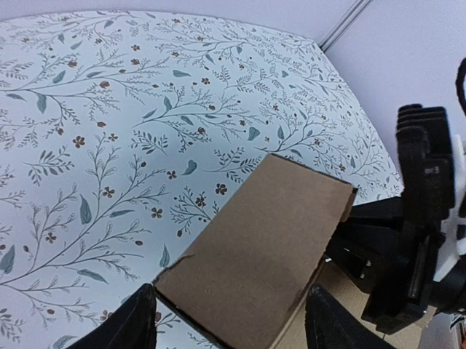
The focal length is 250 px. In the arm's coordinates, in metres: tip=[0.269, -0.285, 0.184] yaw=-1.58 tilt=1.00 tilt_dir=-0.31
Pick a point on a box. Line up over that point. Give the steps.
Box: pixel (238, 283)
Going straight down, the gripper lands at: (222, 298)
Error right in the picture ~ 0.007 m
Error up in the picture ~ 0.007 m
Picture right, in the arm's axes = (cos(yaw), sin(yaw)) = (cos(-1.58), sin(-1.58)) = (-0.009, -1.000)
Picture up, in the arm's axes = (-sin(yaw), cos(yaw)) = (1.000, -0.009)
Move = error right * picture right + error up * picture up = 0.007 * (-0.009, -1.000) + 0.007 * (1.000, -0.009) = (0.007, -0.007) m
Goal = tip + move = (0.269, -0.285) + (0.007, -0.007) = (0.276, -0.292) m
Distance to move = sqrt(0.007**2 + (-0.007)**2) = 0.010 m
Lined up to begin with (within 0.02 m)? 0.010 < 0.02, so yes
